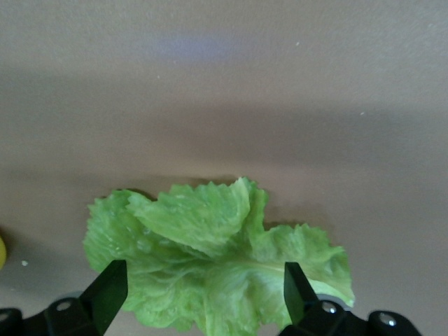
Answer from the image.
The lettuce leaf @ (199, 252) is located 14 mm from the end effector's fingertips.
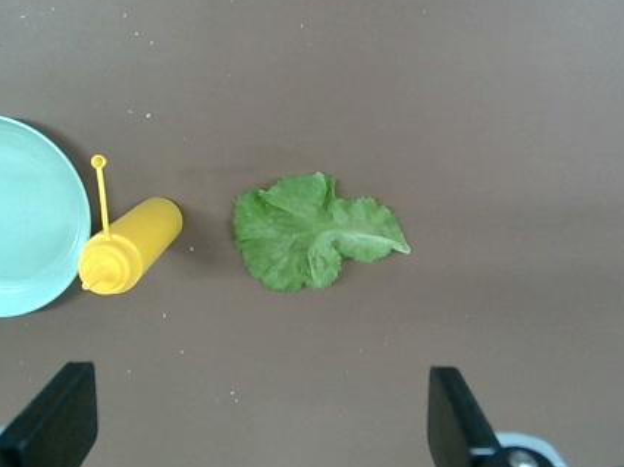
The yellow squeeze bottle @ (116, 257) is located 274 mm from the end effector's fingertips.
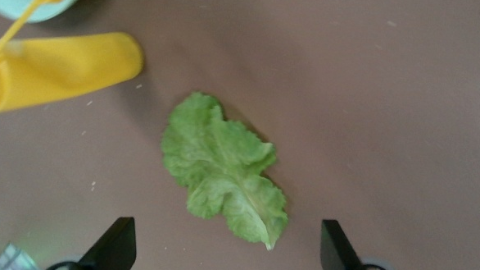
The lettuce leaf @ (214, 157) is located 150 mm from the end effector's fingertips.
